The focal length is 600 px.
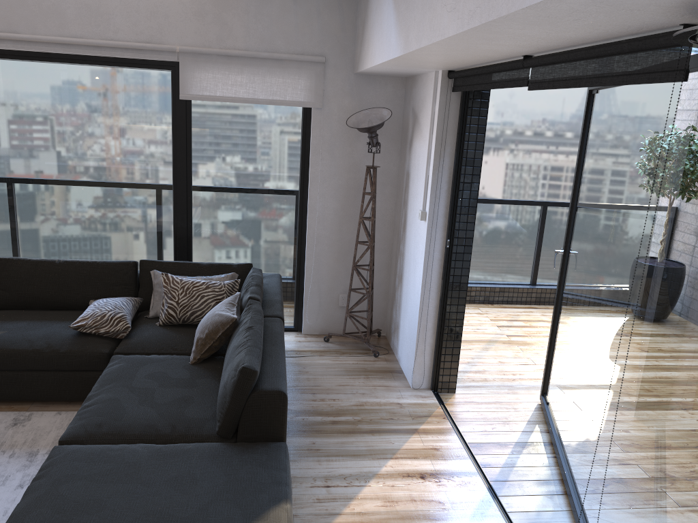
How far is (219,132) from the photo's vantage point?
14.8ft

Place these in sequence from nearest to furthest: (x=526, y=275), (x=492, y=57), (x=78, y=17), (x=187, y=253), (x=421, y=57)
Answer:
(x=492, y=57) → (x=421, y=57) → (x=78, y=17) → (x=187, y=253) → (x=526, y=275)

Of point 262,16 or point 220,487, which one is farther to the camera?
point 262,16

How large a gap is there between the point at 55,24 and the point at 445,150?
2793 mm

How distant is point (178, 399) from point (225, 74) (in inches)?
96.9

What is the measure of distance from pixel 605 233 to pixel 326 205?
2287 mm

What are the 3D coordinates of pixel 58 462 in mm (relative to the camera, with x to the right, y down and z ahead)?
(-1160, 768, 2417)

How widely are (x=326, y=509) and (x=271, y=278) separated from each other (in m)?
1.94

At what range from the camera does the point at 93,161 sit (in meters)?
4.47

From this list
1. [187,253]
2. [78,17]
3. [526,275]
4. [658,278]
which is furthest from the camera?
[526,275]

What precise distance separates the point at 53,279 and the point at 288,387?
1.74 metres

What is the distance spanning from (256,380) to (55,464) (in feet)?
2.81

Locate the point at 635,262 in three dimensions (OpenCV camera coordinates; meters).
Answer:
(1.14, -0.03, 2.41)

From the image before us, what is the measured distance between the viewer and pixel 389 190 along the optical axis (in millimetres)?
4714

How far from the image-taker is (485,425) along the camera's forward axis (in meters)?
3.72

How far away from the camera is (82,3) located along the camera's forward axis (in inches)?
162

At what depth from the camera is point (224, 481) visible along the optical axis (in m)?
2.34

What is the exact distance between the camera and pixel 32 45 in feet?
13.6

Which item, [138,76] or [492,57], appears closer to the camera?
[492,57]

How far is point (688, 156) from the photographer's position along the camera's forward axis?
1983mm

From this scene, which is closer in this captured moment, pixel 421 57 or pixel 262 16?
pixel 421 57

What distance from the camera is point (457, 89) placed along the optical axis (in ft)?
11.4

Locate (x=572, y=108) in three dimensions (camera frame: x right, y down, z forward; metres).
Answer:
(14.14, -10.28, 38.29)
